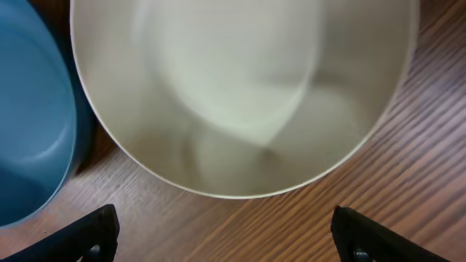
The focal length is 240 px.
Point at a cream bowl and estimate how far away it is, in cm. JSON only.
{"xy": [240, 94], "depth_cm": 19.5}
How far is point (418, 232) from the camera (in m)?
0.205
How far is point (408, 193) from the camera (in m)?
0.199
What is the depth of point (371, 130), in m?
0.140
